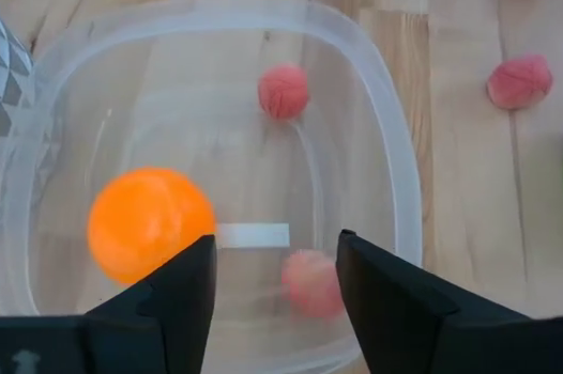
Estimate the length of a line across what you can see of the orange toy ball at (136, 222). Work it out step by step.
Physical span ≈ 5.0 cm
Edges: (91, 252), (196, 184)
Span in the image = sqrt((196 - 91)^2 + (252 - 184)^2) = 125 px
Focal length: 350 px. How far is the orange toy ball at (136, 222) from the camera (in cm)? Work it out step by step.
Depth = focal length * physical span / span in the image = 350 * 5.0 / 125 = 14.0 cm
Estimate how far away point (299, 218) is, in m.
0.18
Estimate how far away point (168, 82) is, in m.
0.21
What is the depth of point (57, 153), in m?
0.19
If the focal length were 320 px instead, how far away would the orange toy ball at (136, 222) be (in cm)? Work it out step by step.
Depth = focal length * physical span / span in the image = 320 * 5.0 / 125 = 12.8 cm
